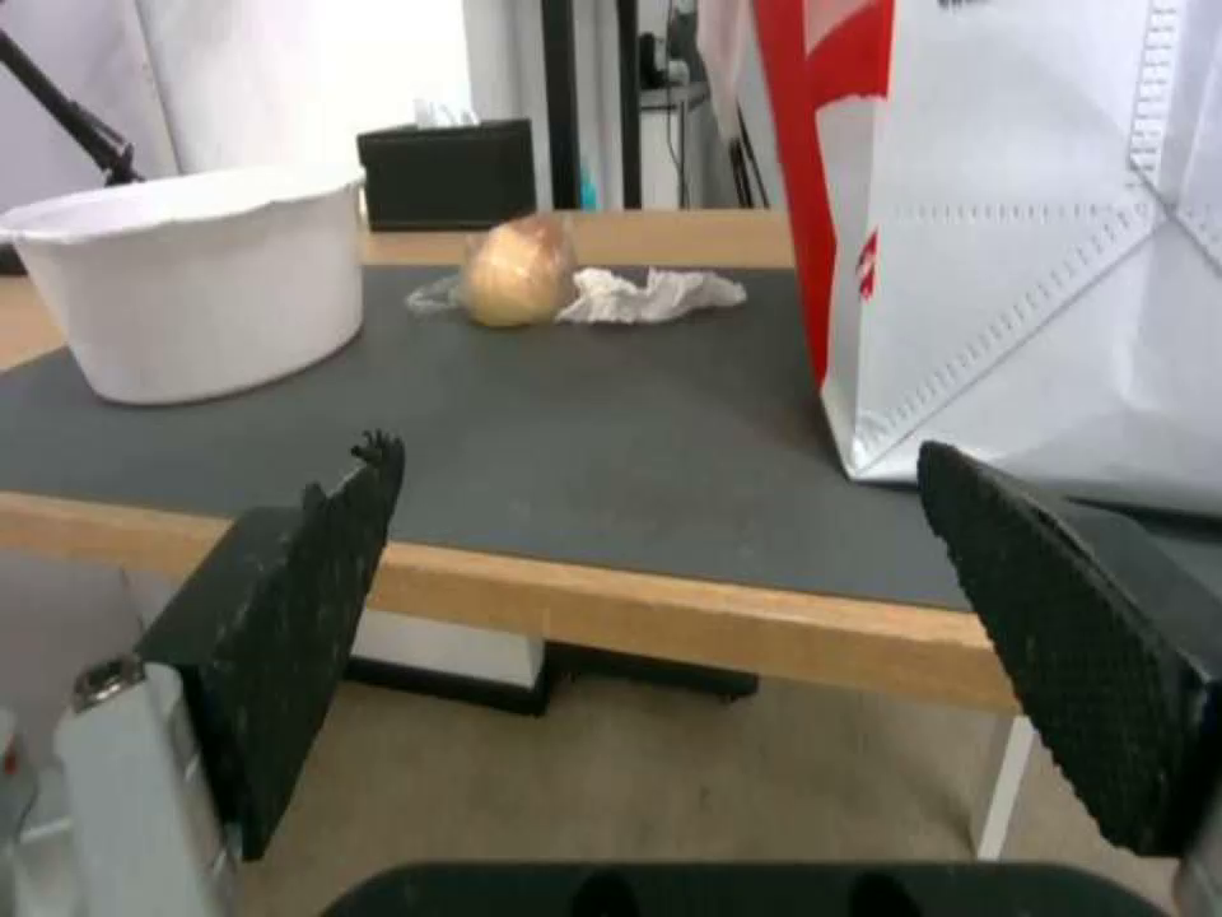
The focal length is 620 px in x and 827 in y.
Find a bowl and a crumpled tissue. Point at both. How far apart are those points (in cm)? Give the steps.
Bowl: pixel (191, 279), depth ≈ 38.0 cm
Crumpled tissue: pixel (649, 296), depth ≈ 47.7 cm
Gap in the image plane ≈ 28.9 cm
Depth gap = 47.7 − 38.0 = 9.7 cm
Total distance = √(gap in the image plane² + depth gap²) = √(28.9² + 9.7²) = 30.5 cm
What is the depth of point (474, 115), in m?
0.849
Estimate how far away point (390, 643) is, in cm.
133.5
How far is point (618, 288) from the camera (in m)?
0.471
